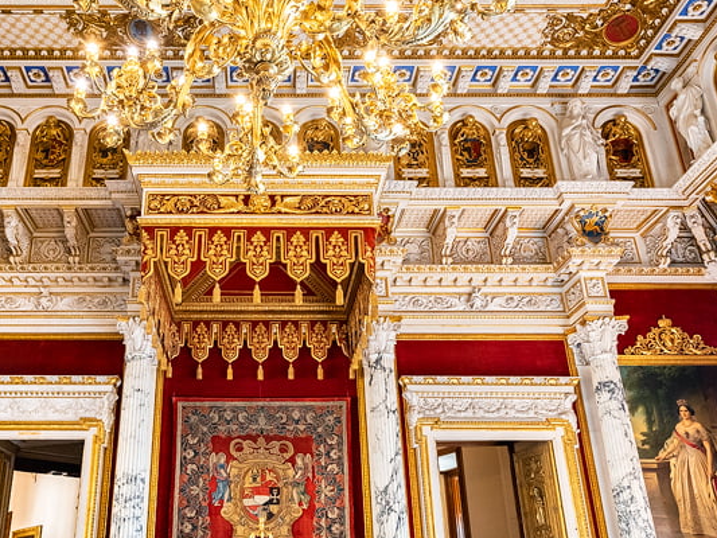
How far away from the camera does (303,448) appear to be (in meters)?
6.75

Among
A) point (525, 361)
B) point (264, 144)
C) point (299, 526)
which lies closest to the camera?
point (264, 144)

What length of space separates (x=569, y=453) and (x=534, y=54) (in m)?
4.40

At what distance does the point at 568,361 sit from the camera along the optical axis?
7649 millimetres

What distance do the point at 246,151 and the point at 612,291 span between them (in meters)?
5.49

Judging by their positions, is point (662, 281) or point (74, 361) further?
point (662, 281)

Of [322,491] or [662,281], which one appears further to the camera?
[662,281]

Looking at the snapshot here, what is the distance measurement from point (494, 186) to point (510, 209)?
45cm

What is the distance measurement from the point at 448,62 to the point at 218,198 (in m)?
3.69

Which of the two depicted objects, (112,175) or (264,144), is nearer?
(264,144)

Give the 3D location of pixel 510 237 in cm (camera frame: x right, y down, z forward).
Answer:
(160, -31, 767)

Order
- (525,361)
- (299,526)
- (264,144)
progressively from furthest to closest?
(525,361), (299,526), (264,144)

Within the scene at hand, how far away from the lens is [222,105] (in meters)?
7.65

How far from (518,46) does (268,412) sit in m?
4.88

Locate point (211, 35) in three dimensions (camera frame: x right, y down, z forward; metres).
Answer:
(-0.89, -1.38, 3.99)

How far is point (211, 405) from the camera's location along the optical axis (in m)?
6.79

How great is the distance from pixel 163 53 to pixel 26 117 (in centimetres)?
183

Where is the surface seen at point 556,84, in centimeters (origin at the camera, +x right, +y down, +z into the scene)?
(222, -212, 846)

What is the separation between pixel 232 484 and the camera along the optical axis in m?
6.47

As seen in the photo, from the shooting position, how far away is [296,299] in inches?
258

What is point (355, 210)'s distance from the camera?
18.4 feet

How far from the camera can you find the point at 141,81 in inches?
155

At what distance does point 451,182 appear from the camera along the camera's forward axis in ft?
25.7
